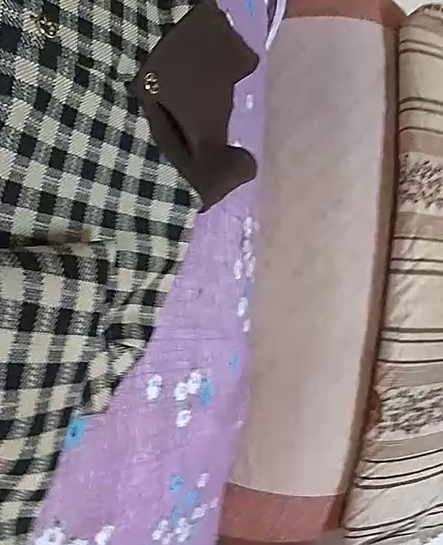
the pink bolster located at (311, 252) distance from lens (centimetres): 59.7
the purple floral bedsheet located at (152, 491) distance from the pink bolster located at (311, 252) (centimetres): 33.2
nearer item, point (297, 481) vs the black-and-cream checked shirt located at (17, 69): black-and-cream checked shirt located at (17, 69)
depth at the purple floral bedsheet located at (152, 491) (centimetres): 41.1
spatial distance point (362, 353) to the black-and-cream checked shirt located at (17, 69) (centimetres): 51.4
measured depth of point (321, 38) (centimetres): 59.1
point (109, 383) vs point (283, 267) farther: point (283, 267)
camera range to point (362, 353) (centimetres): 59.3
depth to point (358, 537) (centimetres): 58.8
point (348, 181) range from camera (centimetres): 58.8
